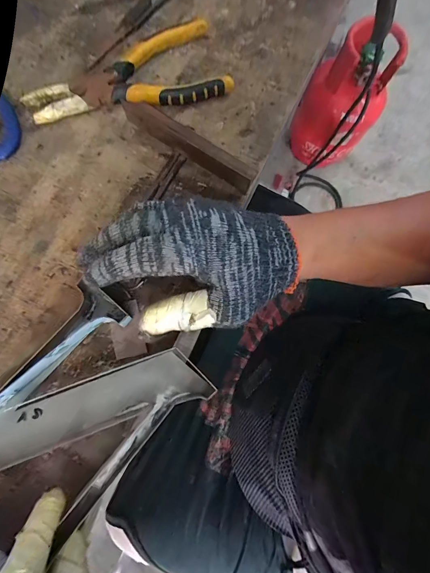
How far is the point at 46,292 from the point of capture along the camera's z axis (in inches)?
10.33

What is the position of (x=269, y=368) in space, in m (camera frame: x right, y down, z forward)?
(0.068, 0.103, 0.391)

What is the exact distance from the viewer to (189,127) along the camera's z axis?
29.0 cm

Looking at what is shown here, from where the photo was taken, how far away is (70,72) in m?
0.292

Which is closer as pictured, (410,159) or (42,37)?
(42,37)

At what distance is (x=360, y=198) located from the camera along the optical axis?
3.765 feet

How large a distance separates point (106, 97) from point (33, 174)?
0.099 metres

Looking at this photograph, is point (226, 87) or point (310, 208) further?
point (310, 208)

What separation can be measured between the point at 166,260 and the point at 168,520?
42.1cm

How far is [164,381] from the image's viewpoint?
0.254m

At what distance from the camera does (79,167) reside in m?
0.280

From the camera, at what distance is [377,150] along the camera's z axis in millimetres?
1157

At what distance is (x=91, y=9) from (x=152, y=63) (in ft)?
0.301

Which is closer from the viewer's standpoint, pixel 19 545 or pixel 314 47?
pixel 19 545

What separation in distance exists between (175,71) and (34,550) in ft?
1.282

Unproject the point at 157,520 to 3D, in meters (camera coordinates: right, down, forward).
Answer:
(-0.081, 0.329, 0.446)

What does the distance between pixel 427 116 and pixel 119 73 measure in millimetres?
1345

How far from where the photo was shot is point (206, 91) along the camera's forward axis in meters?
0.283

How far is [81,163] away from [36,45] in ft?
0.455

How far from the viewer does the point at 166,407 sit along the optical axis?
9.88 inches

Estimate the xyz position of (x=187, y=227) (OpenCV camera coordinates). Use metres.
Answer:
(-0.019, -0.039, 0.206)

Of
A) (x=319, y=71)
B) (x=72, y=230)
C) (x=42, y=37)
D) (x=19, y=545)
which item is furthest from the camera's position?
(x=319, y=71)

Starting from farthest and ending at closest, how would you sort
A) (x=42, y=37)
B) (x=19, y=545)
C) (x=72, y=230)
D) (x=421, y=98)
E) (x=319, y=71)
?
1. (x=421, y=98)
2. (x=319, y=71)
3. (x=42, y=37)
4. (x=72, y=230)
5. (x=19, y=545)
